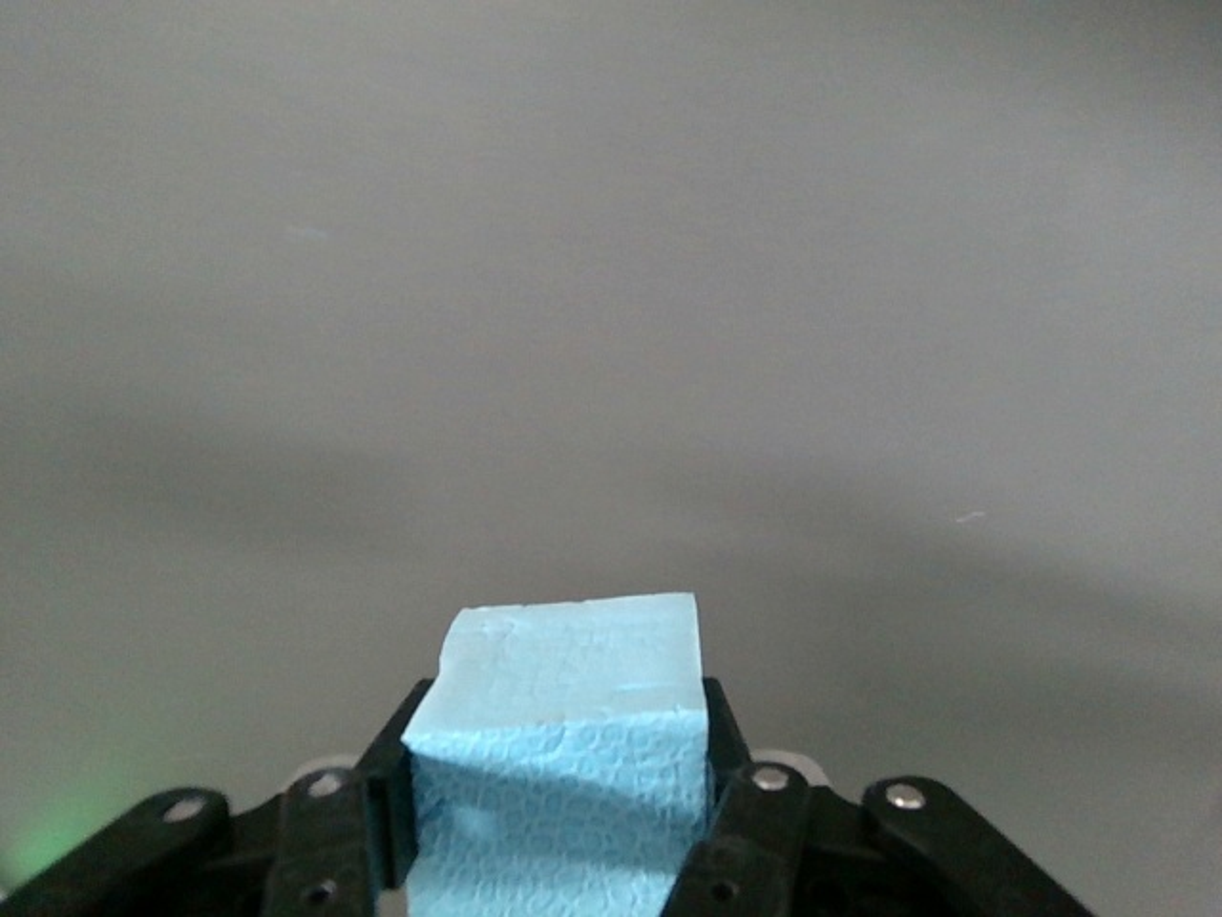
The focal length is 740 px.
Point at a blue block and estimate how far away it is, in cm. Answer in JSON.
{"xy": [558, 734], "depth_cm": 12.6}
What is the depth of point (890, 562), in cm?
45.6
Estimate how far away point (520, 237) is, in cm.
40.3
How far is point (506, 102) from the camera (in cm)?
38.3
